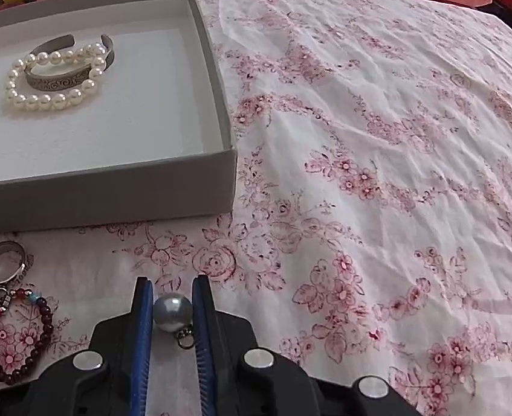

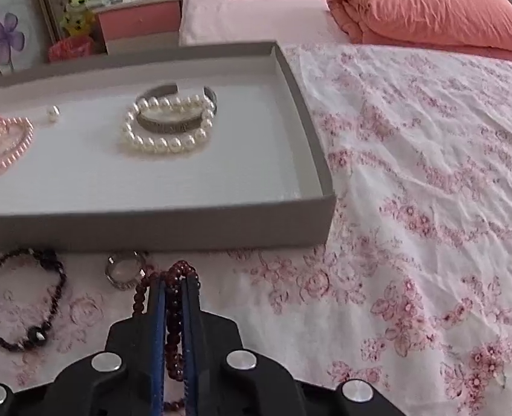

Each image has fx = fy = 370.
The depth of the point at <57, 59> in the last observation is 65.6 in.
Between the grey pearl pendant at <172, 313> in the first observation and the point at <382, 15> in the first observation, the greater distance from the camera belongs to the point at <382, 15> in the first observation.
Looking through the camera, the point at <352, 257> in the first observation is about 5.7 in away.
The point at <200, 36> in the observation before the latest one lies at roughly 8.3 in from the camera.
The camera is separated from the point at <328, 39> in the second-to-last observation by 10.3 in.
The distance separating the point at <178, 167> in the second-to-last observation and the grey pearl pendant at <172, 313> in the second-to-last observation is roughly 2.0 in.
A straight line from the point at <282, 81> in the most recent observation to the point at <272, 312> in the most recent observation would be 7.7 in long.
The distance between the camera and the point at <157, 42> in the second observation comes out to 70.3 in.
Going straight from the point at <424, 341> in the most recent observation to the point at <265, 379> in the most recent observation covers 4.6 in.
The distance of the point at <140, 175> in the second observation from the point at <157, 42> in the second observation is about 71.7 in.
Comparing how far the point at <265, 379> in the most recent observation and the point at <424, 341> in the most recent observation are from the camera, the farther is the point at <424, 341> in the most recent observation.
